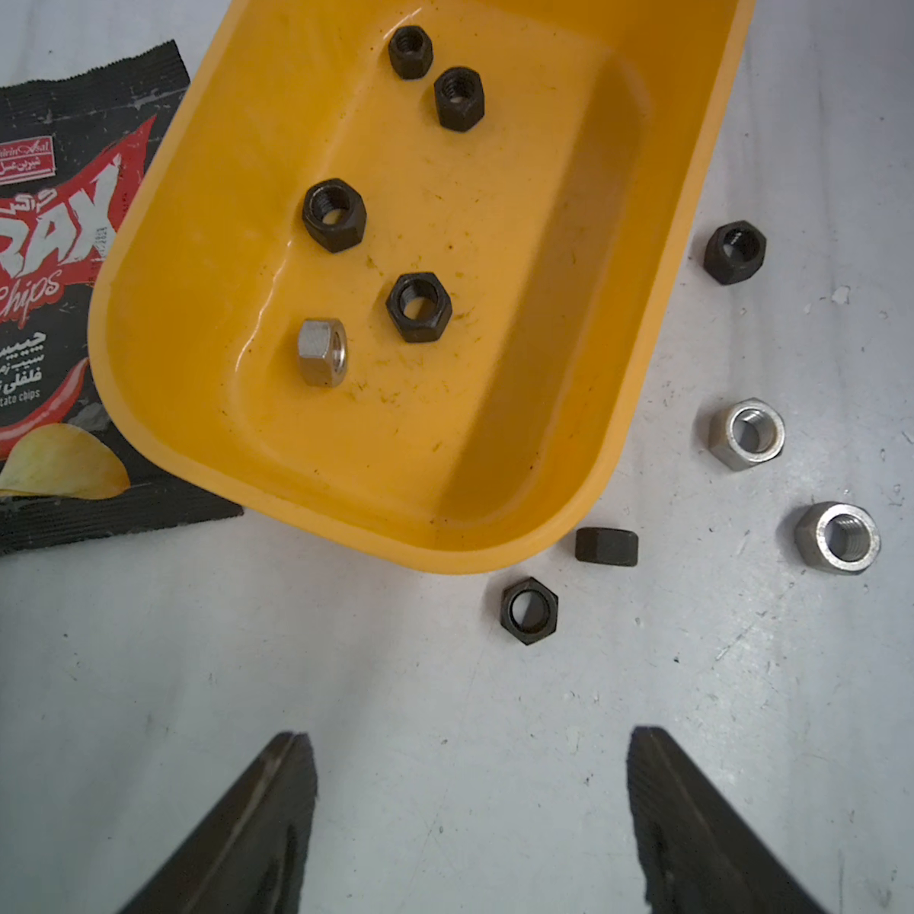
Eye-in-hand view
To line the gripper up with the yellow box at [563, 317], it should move 1.8 inches right and 1.6 inches up.
